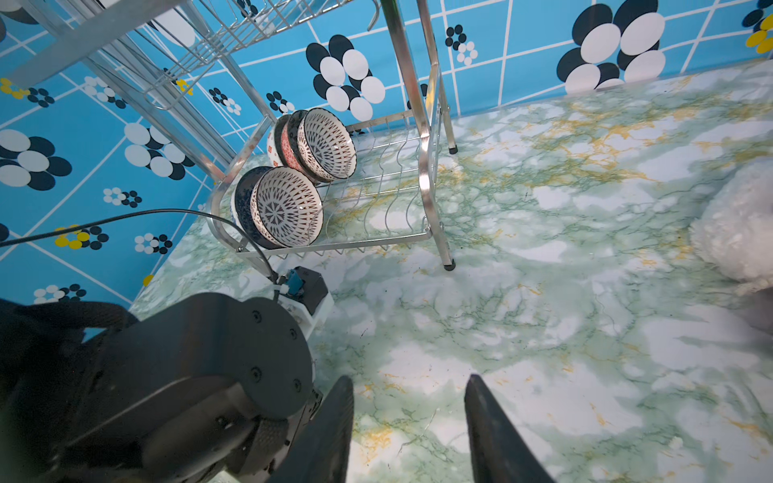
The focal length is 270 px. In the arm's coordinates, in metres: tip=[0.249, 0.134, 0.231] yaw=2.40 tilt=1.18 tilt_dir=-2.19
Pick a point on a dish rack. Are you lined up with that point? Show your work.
Dish rack: pixel (379, 207)
Going straight down, the gripper lands at: (472, 445)
Offset right in the image ≈ -0.110 m
Offset up in the image ≈ 0.330 m
Image right, in the arm's axes = (cos(yaw), sin(yaw)) = (cos(2.40), sin(2.40)) = (-0.737, 0.675)
Image up, in the arm's axes = (-sin(yaw), cos(yaw)) = (-0.675, -0.737)
Move = offset right × image right + offset up × image up = -0.110 × (-0.737, 0.675) + 0.330 × (-0.675, -0.737) = (-0.142, -0.317) m
New position = tip + move = (0.249, 0.134) + (-0.142, -0.317) = (0.107, -0.183) m
Length of the move = √((-0.142)² + (-0.317)²) = 0.347 m
Lined up (within 0.02 m)? 0.347 ≥ 0.02, so no
